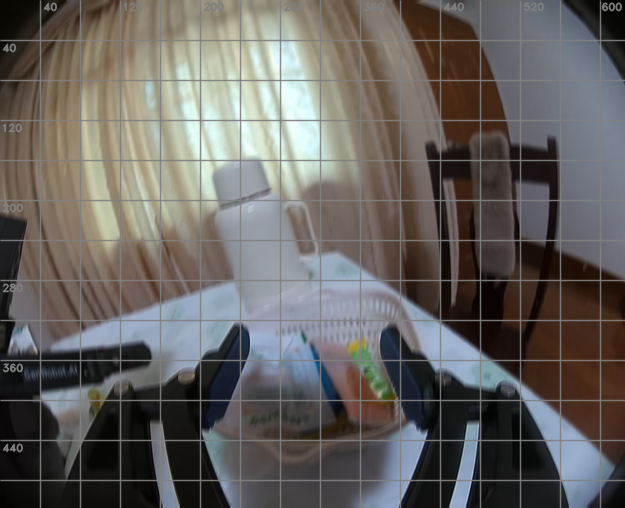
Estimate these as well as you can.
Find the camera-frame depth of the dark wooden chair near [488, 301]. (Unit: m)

0.577 m.

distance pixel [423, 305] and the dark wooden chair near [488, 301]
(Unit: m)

0.616 m.

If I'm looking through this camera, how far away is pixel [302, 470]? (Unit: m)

0.139 m.

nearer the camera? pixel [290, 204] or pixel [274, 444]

Pixel [274, 444].

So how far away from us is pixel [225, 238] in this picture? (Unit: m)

0.350 m.

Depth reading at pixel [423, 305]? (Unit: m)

1.179 m.

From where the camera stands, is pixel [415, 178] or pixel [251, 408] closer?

Pixel [251, 408].

